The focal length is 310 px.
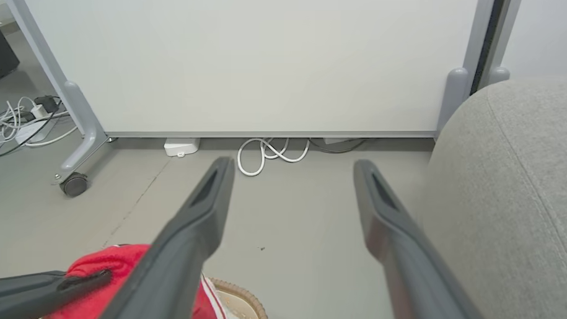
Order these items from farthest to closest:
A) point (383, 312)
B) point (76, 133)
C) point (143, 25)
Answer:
point (76, 133), point (143, 25), point (383, 312)

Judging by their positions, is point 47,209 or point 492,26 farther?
point 47,209

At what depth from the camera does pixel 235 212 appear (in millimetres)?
699

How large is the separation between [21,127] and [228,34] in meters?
0.982

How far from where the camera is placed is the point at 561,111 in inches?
10.87

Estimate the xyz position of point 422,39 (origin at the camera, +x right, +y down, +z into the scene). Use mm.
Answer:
(278, -240, 582)

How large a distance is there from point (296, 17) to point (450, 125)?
0.368 m

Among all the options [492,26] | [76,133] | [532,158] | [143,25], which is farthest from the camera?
[76,133]

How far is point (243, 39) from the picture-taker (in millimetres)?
646

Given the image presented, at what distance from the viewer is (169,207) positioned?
0.740 metres

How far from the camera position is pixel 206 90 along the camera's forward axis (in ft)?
2.448

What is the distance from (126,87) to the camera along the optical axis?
779 millimetres

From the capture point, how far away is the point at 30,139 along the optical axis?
3.551ft

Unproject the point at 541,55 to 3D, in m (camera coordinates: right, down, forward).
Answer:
(0.511, -0.206, 0.555)

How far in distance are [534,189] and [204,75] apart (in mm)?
665

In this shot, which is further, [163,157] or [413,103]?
[163,157]

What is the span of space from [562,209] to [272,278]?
464 millimetres

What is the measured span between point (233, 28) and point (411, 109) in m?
0.437

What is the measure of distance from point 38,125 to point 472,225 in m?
1.367

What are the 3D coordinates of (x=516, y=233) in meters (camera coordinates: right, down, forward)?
(0.183, 0.059, 0.227)

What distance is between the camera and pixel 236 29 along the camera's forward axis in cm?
63.3

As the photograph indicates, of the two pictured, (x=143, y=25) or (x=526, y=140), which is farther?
(x=143, y=25)

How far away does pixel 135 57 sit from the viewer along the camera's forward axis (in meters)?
0.719
